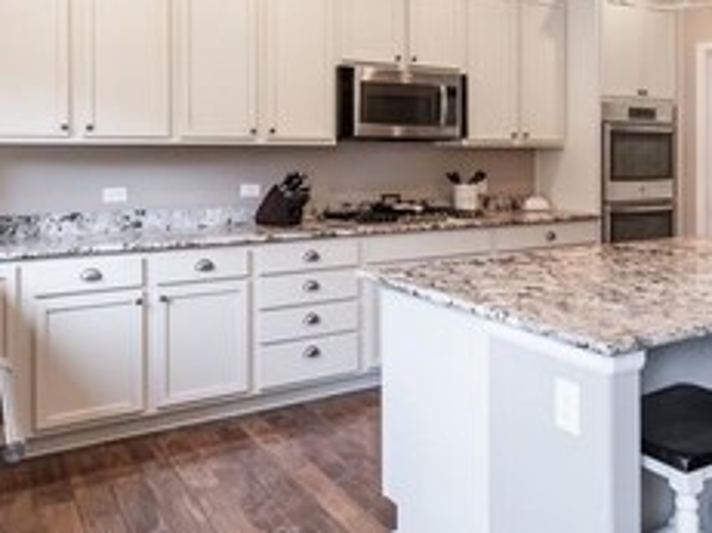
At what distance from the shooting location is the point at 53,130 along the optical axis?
333cm

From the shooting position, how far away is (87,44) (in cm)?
334

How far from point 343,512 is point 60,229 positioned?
198cm

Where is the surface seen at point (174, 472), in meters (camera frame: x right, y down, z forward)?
(-0.69, 0.76, 3.15)

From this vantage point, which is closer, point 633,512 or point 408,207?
point 633,512

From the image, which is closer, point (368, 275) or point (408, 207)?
point (368, 275)

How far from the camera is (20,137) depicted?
3.28 metres

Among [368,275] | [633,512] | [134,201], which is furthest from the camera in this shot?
[134,201]

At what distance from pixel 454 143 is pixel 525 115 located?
0.53m

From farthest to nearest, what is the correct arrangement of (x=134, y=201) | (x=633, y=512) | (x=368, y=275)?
(x=134, y=201)
(x=368, y=275)
(x=633, y=512)

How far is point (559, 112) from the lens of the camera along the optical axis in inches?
184

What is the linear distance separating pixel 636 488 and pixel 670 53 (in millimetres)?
3881

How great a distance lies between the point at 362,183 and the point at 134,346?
5.60 feet

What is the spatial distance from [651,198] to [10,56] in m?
3.88

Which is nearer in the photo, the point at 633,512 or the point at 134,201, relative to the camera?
the point at 633,512

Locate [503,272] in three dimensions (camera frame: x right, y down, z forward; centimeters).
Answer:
(48, 0, 232)

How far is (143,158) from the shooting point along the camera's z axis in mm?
3845

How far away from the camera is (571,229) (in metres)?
4.45

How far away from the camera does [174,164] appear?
12.9 feet

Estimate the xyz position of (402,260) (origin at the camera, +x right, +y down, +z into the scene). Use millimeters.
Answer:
(268, -75, 3920)

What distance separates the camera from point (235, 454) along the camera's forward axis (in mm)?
3309

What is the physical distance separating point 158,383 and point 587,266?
2.00m

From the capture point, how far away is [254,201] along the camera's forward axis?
416 cm
